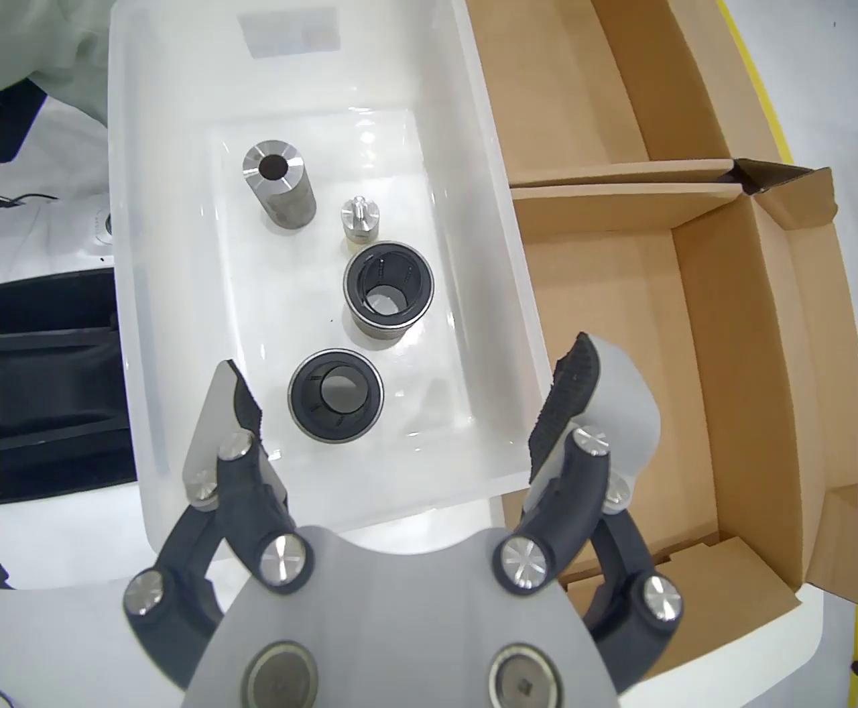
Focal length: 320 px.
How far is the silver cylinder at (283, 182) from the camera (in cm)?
19.6
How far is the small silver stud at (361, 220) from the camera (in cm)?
19.9
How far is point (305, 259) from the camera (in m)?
0.248
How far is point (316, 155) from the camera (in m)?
0.256
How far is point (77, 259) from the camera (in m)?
0.422
